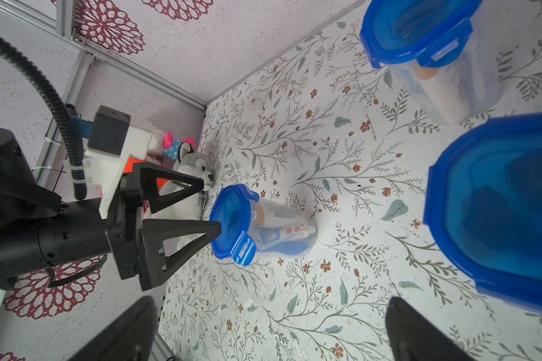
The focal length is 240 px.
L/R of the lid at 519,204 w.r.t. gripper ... right
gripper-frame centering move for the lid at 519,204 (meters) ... right 0.128 / up 0.021
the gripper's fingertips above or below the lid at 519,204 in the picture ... below
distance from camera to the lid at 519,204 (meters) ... 0.123
